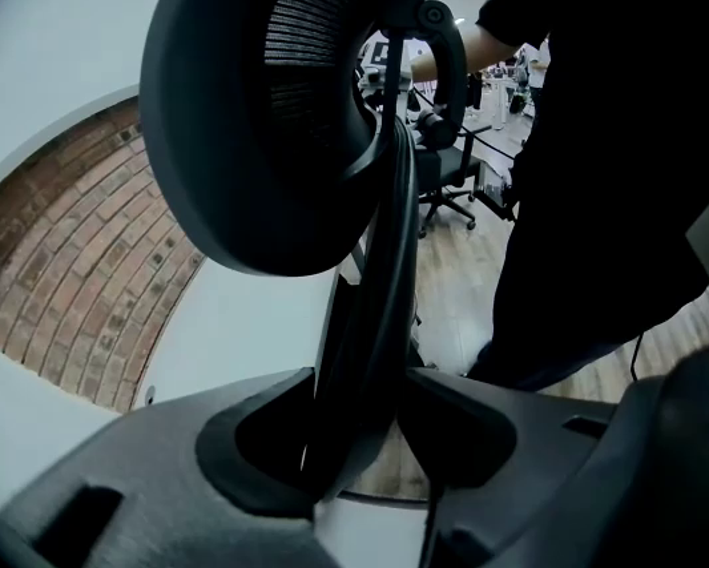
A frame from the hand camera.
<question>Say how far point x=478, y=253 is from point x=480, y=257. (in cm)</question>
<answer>Roughly 4cm</answer>
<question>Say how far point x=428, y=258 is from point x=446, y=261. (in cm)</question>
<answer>Roughly 12cm</answer>
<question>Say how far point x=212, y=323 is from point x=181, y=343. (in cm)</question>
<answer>Roughly 13cm</answer>
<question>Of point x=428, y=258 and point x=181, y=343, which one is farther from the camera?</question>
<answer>Point x=428, y=258</answer>
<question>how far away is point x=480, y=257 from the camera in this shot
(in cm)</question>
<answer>Roughly 121cm</answer>
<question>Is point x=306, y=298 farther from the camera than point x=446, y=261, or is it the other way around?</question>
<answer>Point x=446, y=261</answer>
